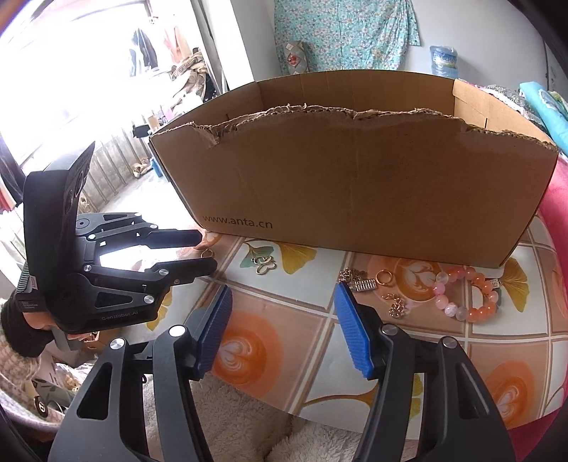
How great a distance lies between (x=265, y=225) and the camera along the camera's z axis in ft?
0.59

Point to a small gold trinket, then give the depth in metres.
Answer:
(398, 306), 0.126 metres

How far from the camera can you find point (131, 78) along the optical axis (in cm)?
143.8

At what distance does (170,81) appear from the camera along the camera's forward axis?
160.7 centimetres

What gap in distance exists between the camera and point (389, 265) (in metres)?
0.15

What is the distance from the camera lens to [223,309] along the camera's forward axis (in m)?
0.10

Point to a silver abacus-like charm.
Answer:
(364, 285)

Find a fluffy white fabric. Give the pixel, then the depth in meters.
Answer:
(231, 419), 0.097 meters

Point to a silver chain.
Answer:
[350,275]

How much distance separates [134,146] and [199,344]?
2.70m

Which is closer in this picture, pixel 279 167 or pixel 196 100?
pixel 279 167

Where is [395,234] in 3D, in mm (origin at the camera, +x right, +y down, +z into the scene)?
(78, 0, 135)

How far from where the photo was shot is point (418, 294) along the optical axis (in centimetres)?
12.7

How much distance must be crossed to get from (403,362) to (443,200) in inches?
3.71

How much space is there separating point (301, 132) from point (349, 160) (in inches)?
1.17

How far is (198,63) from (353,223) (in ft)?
7.41

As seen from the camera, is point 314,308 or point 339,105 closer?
point 314,308

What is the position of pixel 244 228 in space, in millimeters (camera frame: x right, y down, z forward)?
(-34, -6, 195)

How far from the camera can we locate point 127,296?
0.11 meters

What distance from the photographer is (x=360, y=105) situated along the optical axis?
0.837 feet

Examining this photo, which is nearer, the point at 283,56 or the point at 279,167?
the point at 279,167
